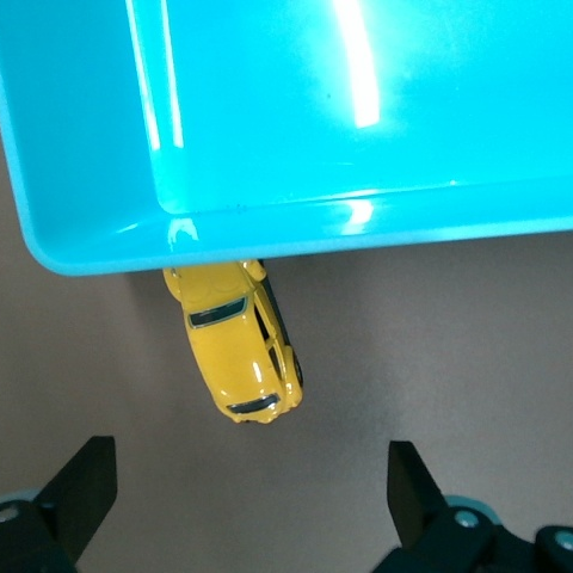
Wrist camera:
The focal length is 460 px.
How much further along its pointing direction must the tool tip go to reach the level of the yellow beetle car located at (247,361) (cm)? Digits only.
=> 6.1
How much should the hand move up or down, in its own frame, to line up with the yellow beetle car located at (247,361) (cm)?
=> up by 2.3
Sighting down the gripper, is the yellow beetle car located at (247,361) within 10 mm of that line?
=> no
